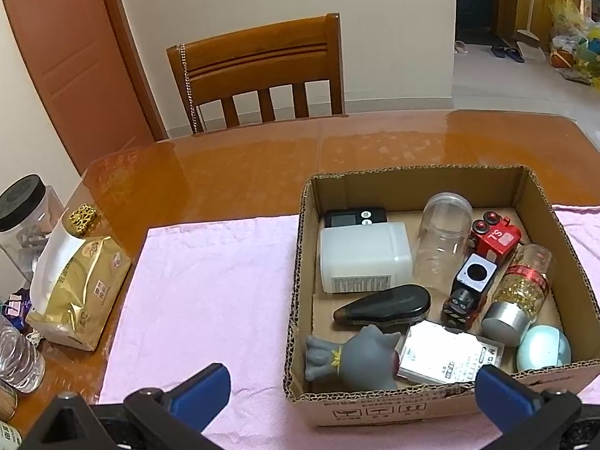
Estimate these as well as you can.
Query: Do you see a white container anywhere?
Result: yep
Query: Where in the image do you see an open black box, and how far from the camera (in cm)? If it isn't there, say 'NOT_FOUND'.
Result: NOT_FOUND
Query: Where in the image can you see the cardboard box? If it isn't there, say 'NOT_FOUND'.
Result: (451, 396)
